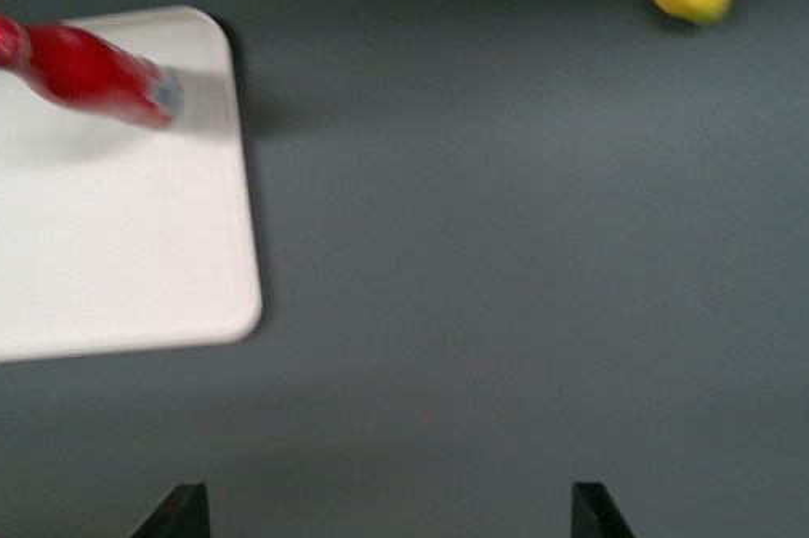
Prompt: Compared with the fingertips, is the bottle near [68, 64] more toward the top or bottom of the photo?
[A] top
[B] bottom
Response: A

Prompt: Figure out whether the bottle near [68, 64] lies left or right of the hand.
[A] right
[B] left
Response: B

